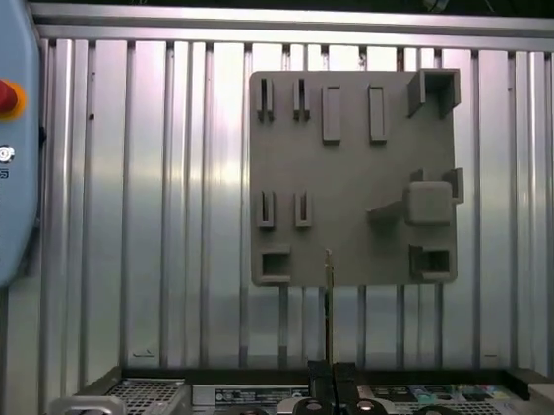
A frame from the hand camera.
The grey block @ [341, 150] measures 202 millimetres across.
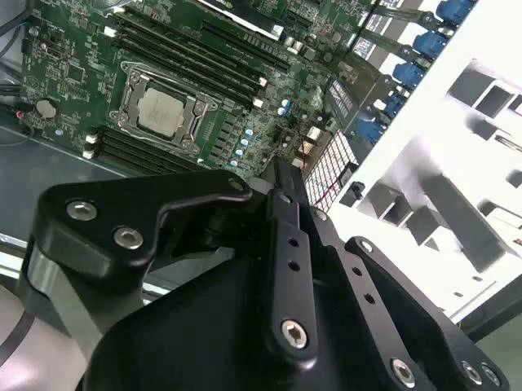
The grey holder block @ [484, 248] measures 32 millimetres across.
